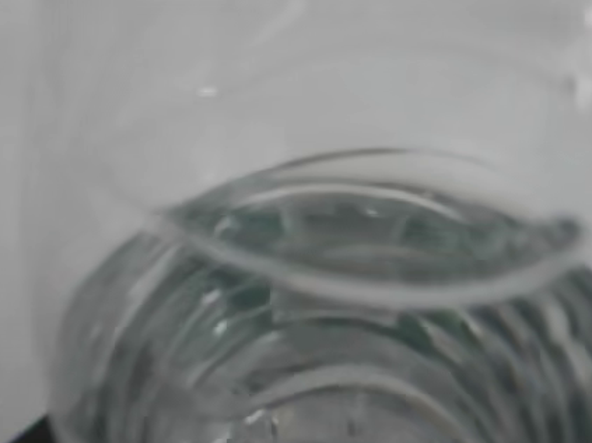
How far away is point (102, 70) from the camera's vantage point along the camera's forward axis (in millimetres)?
314

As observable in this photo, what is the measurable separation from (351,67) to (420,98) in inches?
1.56

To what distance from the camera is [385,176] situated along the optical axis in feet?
0.832

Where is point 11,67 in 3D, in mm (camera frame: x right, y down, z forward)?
(-129, -70, 316)

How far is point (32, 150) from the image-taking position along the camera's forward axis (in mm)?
265

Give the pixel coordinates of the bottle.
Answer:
(372, 278)

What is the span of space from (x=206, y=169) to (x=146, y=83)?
2.86 inches

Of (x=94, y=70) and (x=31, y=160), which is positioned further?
(x=94, y=70)

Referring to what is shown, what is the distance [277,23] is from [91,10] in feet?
0.322

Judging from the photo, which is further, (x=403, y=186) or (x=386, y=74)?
(x=386, y=74)

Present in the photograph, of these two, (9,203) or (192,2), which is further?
(192,2)

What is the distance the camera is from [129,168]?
257 millimetres

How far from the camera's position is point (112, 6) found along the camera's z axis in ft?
1.197

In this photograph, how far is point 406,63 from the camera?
33.1 cm

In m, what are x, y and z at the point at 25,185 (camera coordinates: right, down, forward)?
(-0.095, -0.013, 0.247)

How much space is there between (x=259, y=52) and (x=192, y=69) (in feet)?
0.119

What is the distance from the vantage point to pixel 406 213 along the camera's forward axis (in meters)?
0.235

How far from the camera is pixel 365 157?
265 mm
